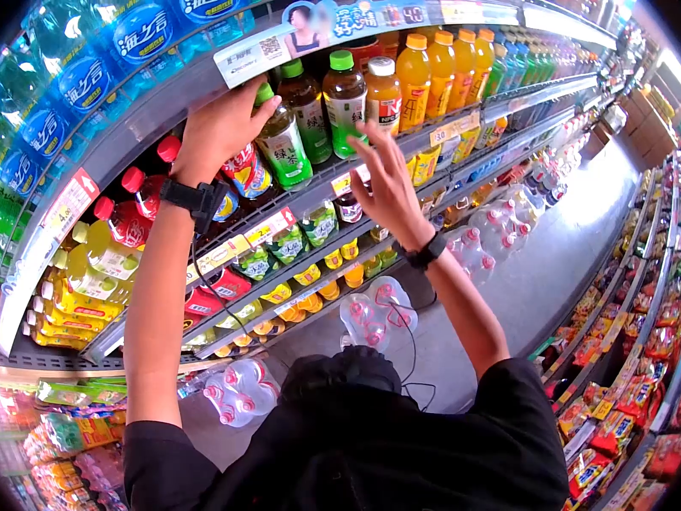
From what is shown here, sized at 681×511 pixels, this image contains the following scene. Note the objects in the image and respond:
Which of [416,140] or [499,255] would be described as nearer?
[416,140]

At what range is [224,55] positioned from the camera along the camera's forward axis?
0.544ft

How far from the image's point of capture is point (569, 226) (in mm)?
1628

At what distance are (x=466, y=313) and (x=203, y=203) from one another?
1.184 ft

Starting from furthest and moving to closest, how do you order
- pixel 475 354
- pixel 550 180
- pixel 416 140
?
1. pixel 550 180
2. pixel 416 140
3. pixel 475 354

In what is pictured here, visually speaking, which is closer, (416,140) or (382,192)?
(382,192)

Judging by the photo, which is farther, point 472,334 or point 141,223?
point 472,334

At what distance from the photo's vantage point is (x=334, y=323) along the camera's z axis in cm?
139.9

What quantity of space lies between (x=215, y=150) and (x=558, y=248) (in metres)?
2.186

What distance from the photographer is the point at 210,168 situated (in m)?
0.233

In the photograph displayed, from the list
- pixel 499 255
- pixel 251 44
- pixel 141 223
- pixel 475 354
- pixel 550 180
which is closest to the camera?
pixel 251 44

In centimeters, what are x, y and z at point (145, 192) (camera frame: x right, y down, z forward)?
(-25.9, -8.6, 27.0)

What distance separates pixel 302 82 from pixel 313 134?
0.100 metres

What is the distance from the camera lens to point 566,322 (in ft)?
3.926

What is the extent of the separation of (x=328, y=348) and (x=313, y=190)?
1.268m

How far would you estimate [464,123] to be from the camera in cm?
50.6

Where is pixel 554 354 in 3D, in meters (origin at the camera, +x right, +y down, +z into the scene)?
(1.258, 0.571, 1.064)

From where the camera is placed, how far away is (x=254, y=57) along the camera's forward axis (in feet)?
0.591

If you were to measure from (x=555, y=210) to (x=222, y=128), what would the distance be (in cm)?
244.4

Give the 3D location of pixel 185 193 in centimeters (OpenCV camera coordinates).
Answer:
(-15.1, -6.2, 21.9)

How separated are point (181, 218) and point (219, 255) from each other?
0.794 feet

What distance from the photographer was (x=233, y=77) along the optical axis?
0.604ft

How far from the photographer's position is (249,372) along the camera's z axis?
122.3 cm
